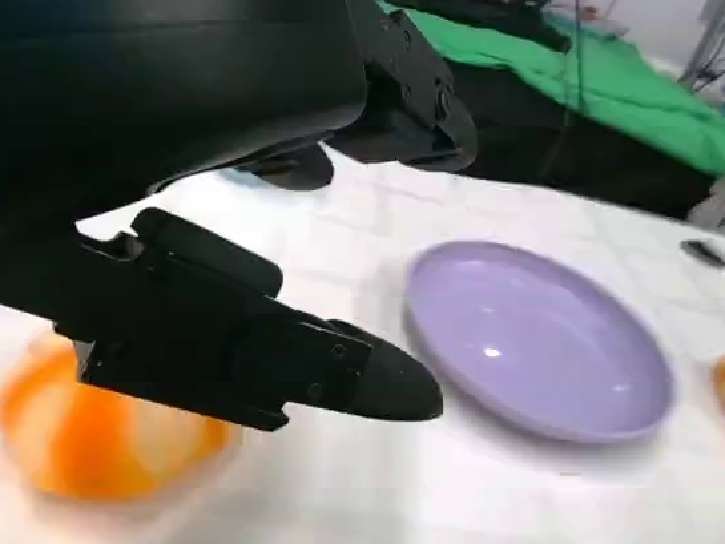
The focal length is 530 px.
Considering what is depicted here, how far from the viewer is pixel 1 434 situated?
23.7cm

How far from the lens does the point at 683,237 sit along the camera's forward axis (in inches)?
26.23

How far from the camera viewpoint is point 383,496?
261 millimetres

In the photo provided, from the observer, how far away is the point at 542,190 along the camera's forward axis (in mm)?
660

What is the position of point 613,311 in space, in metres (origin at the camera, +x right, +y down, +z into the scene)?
(0.204, 0.033, 0.421)

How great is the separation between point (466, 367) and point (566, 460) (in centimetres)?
8.1

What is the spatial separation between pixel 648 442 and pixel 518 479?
11.5 cm

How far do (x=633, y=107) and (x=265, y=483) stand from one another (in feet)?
2.648

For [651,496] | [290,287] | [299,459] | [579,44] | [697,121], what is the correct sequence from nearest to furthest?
1. [299,459]
2. [651,496]
3. [290,287]
4. [697,121]
5. [579,44]

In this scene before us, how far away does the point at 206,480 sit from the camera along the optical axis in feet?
0.804

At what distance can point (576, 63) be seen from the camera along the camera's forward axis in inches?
36.67

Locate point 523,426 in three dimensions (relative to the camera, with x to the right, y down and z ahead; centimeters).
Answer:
(9.4, 9.1, 30.6)

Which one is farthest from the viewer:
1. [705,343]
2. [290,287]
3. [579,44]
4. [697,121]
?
[579,44]

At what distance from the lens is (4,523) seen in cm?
20.9

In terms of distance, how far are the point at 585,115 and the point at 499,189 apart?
0.932ft

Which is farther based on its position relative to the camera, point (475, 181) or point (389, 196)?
point (475, 181)

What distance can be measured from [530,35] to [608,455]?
945 mm

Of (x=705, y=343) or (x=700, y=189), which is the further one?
(x=700, y=189)

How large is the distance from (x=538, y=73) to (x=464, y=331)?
0.570 metres

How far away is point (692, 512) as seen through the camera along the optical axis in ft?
0.994

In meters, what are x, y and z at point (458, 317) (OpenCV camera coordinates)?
(0.071, 0.033, 0.388)

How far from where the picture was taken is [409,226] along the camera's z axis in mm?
491

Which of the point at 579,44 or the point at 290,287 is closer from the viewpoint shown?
the point at 290,287
